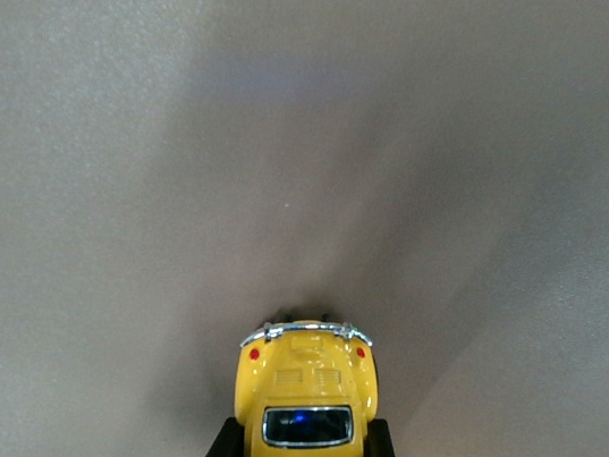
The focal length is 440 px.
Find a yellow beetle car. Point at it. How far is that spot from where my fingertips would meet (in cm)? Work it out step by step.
Where the fingertips would meet: pixel (305, 443), depth ≈ 16.4 cm
Yellow beetle car: pixel (306, 438), depth ≈ 12.5 cm
Forward = object depth - fingertip depth = 12.5 - 16.4 = -3.9 cm
Right of the fingertips ≈ 0.3 cm
Down from the fingertips ≈ -1.6 cm
Distance = √(forward² + right² + down²) = √((-3.9)² + 0.3² + (-1.6)²) = 4.2 cm
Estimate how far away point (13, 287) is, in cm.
13.1
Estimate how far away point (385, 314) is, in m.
0.151
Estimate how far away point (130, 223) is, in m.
0.127
